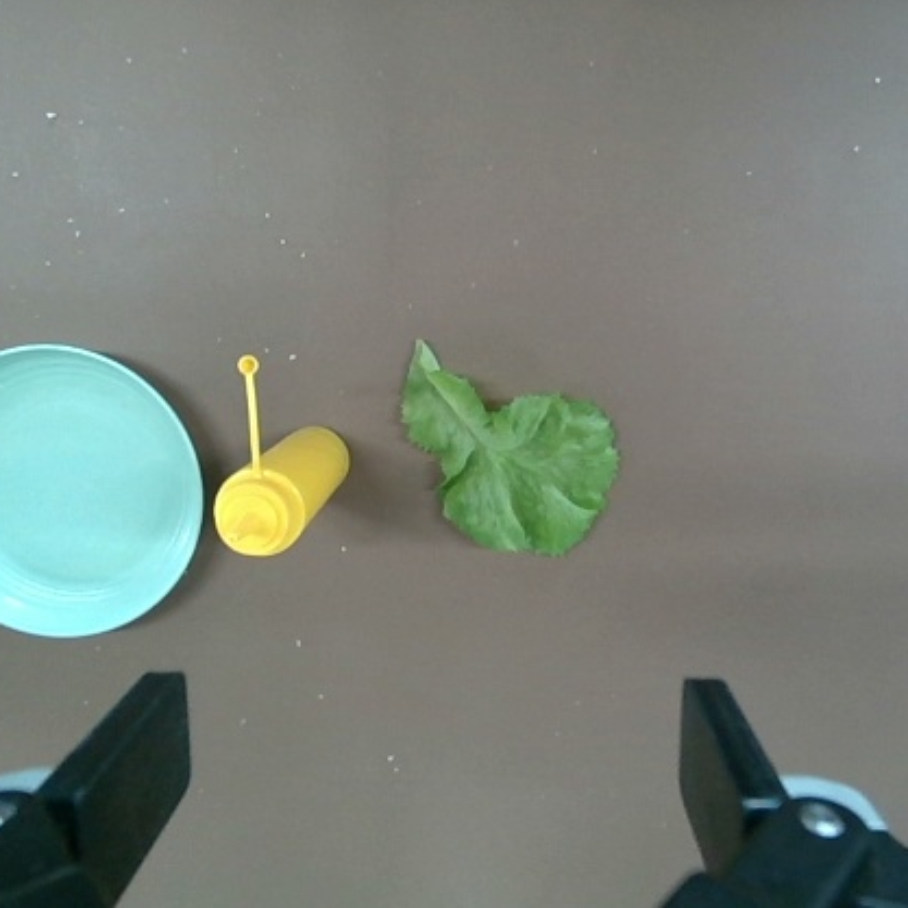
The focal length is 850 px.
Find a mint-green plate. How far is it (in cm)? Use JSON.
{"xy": [53, 475], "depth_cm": 57.2}
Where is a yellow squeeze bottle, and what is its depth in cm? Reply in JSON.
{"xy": [271, 497], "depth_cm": 42.8}
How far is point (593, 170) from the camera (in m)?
0.555
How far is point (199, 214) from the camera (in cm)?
55.8
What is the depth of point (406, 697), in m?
0.597
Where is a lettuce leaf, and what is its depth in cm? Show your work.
Pixel: (528, 464)
Edges: (405, 425), (603, 498)
Size in pixels = sqrt((603 - 405)^2 + (498 - 425)^2) = 211 px
Physical size ≈ 14.3 cm
Distance = focal length * physical size / size in pixels = 850 * 14.3 / 211 = 57.6 cm
